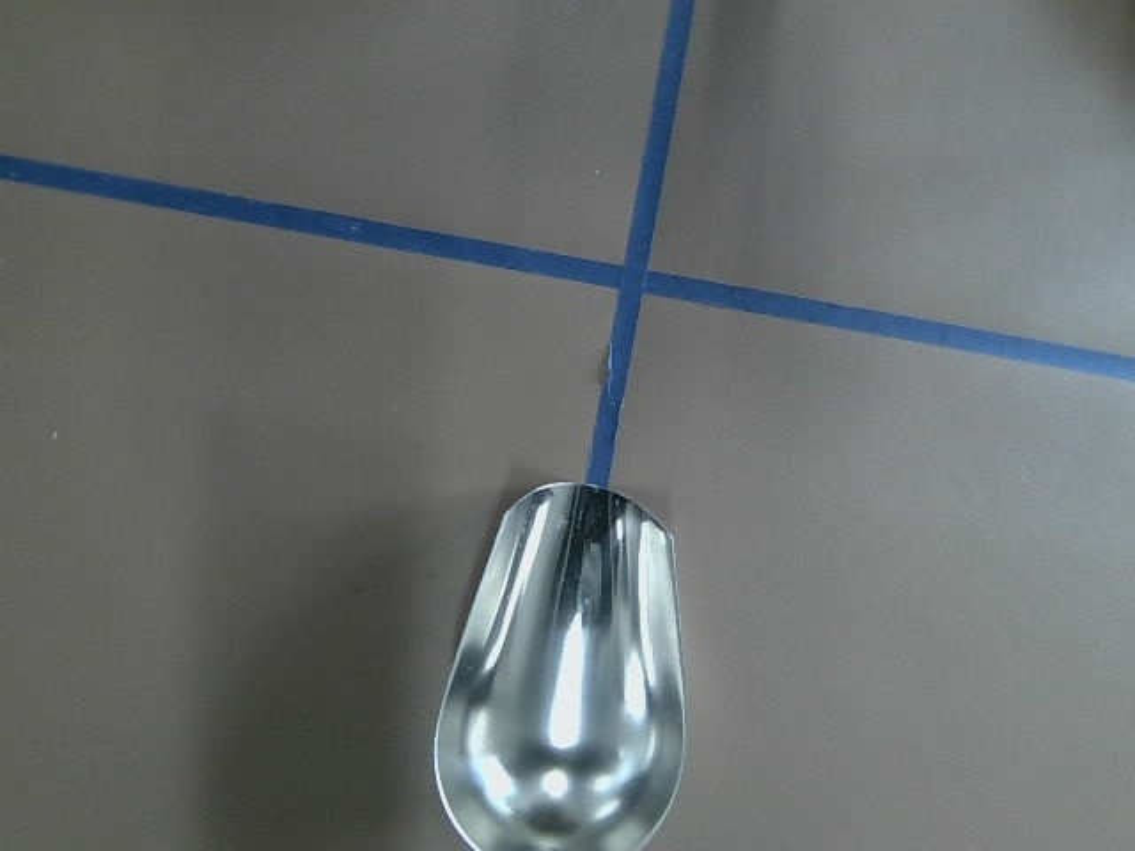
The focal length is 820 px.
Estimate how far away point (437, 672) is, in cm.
35.4
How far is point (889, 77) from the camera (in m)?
0.352
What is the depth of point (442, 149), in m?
0.343
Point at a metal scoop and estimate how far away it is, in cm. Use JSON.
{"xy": [561, 726], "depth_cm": 32.7}
